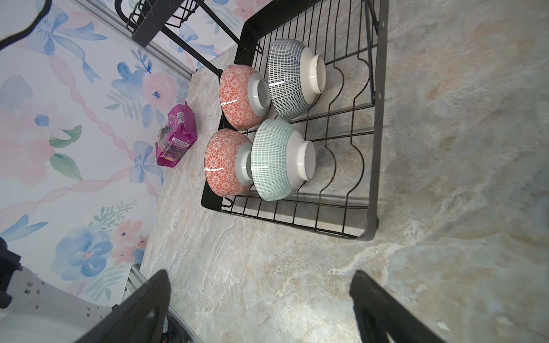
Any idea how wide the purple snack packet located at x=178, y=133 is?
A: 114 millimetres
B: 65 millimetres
A

